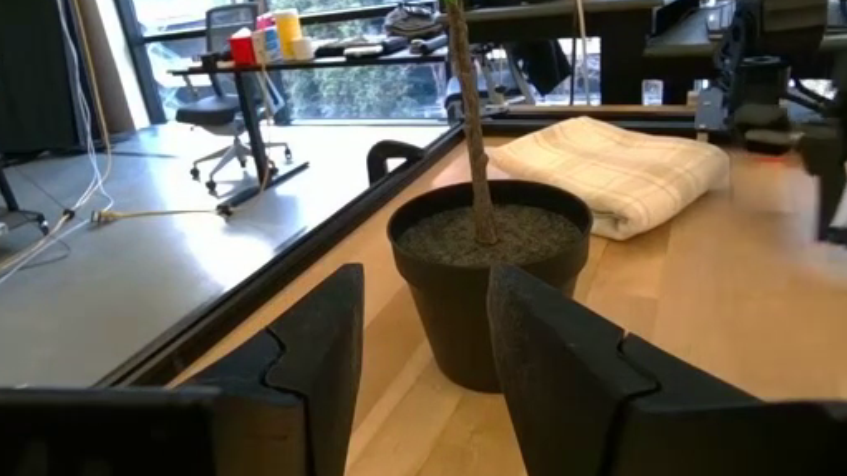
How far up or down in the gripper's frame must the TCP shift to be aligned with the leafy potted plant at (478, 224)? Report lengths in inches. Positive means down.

2.9

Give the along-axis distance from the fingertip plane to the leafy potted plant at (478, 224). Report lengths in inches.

8.1

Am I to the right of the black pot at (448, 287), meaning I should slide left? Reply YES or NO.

NO

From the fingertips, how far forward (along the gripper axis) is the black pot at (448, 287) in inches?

6.1

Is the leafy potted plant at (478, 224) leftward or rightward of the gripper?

right

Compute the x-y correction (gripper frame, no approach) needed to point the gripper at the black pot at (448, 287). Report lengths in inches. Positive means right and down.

[1.0, 3.5]

